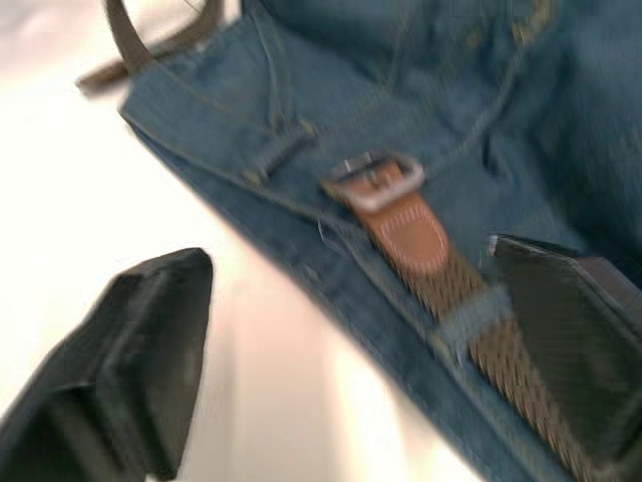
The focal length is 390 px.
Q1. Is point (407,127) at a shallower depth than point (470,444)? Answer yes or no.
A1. No.

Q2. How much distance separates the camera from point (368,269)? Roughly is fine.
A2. Approx. 15 centimetres.

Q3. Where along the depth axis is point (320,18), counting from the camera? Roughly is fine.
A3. Approx. 22 centimetres.

